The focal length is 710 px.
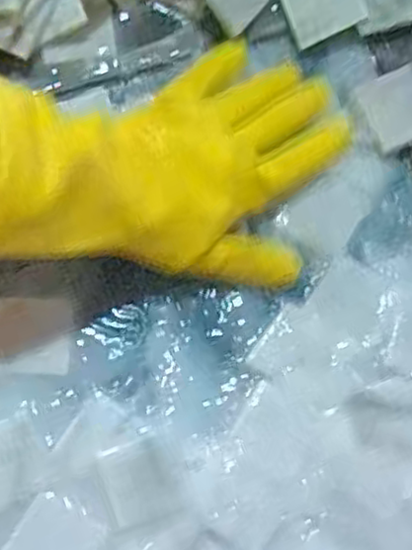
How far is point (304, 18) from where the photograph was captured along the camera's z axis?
51.1cm

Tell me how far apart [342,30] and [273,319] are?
0.667ft

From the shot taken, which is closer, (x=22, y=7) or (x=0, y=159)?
(x=0, y=159)

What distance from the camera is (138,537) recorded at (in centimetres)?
42.4

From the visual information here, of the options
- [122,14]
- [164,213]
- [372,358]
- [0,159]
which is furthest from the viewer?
[122,14]

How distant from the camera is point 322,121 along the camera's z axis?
49.3 centimetres

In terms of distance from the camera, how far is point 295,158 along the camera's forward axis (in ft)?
1.59

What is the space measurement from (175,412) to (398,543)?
159 mm

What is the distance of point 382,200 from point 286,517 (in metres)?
0.22

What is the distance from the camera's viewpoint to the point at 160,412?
0.45 meters

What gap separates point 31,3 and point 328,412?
328 mm

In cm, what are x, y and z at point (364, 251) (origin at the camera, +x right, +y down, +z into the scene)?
(10.5, -1.4, 48.5)

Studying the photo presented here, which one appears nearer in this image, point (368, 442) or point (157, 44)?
point (368, 442)

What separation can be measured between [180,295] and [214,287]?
0.02m

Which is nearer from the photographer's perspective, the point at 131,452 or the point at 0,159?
the point at 0,159

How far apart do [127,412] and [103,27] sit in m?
0.26

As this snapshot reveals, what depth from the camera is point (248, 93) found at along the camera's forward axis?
0.49 m

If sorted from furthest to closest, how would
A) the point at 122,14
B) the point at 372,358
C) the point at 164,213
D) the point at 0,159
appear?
the point at 122,14 → the point at 372,358 → the point at 164,213 → the point at 0,159

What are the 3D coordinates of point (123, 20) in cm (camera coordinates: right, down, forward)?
(-5.7, -17.2, 51.3)

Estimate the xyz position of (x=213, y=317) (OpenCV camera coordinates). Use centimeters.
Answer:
(0.5, 2.8, 46.9)

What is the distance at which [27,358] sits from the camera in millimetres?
455

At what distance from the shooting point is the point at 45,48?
504mm

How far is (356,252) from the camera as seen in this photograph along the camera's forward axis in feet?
1.59
